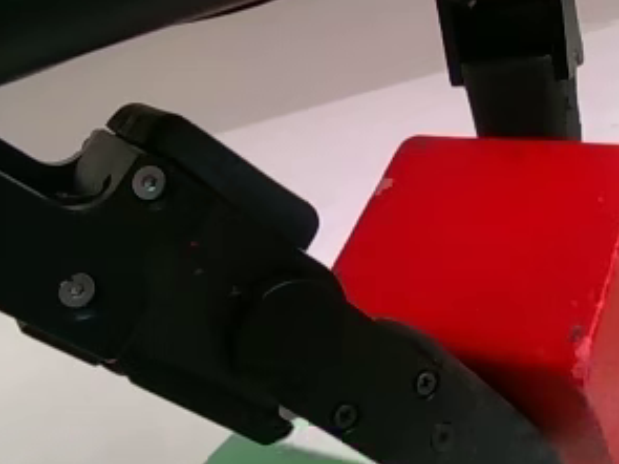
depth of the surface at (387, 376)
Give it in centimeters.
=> Depth: 9.8 centimeters.
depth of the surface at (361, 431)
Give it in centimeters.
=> Depth: 9.9 centimeters.
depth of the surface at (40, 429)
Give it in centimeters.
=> Depth: 35.0 centimeters.
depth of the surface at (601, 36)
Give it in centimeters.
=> Depth: 48.6 centimeters.
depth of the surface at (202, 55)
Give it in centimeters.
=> Depth: 56.1 centimeters.
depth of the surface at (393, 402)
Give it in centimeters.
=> Depth: 10.0 centimeters.
